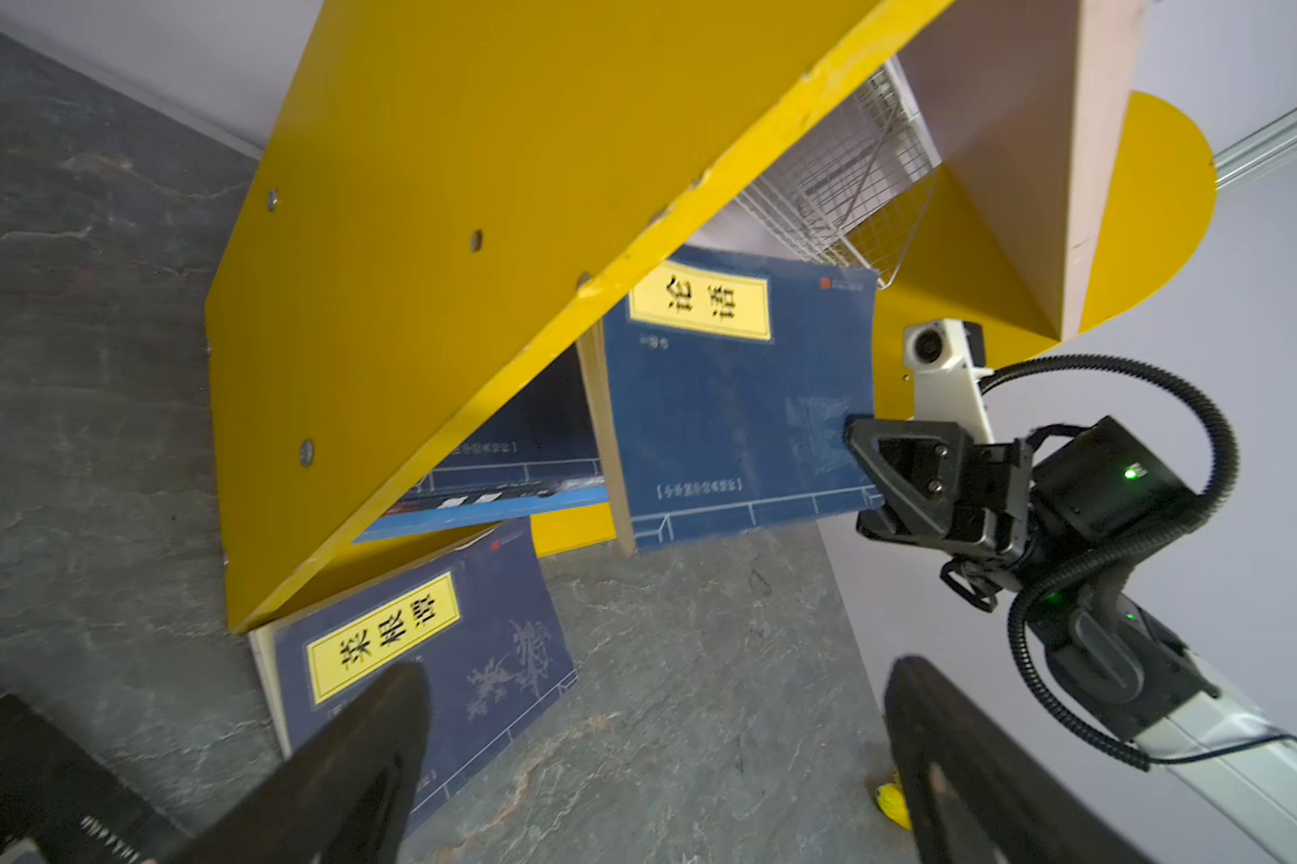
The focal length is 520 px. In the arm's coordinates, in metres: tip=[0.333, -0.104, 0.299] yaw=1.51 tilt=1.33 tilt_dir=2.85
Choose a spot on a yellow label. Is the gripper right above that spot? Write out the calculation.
Yellow label: at (352, 652)
Going straight down, the gripper lands at: (217, 849)
Gap right in the picture ~ 0.017 m
Gap up in the picture ~ 0.077 m
Picture right, in the arm's axes = (cos(yaw), sin(yaw)) = (cos(1.51), sin(1.51)) = (0.061, 0.998)
Picture up, in the arm's axes = (-sin(yaw), cos(yaw)) = (-0.998, 0.061)
Move = gap right * picture right + gap up * picture up = 0.017 * (0.061, 0.998) + 0.077 * (-0.998, 0.061) = (-0.076, 0.022) m
Goal = tip + move = (0.333, -0.104) + (-0.076, 0.022) = (0.257, -0.082) m
Length of the move = sqrt((-0.076)**2 + 0.022**2) = 0.079 m
Lined up (within 0.02 m)? 0.079 >= 0.02, so no
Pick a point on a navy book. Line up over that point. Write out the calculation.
Navy book: at (728, 362)
Going straight down, the gripper lands at: (217, 849)
Gap right in the picture ~ 0.073 m
Gap up in the picture ~ 0.155 m
Picture right, in the arm's axes = (cos(yaw), sin(yaw)) = (cos(1.51), sin(1.51)) = (0.061, 0.998)
Picture up, in the arm's axes = (-sin(yaw), cos(yaw)) = (-0.998, 0.061)
Move = gap right * picture right + gap up * picture up = 0.073 * (0.061, 0.998) + 0.155 * (-0.998, 0.061) = (-0.150, 0.082) m
Goal = tip + move = (0.333, -0.104) + (-0.150, 0.082) = (0.183, -0.022) m
Length of the move = sqrt((-0.150)**2 + 0.082**2) = 0.171 m
Lined up before the move (within 0.02 m)? 0.171 >= 0.02, so no
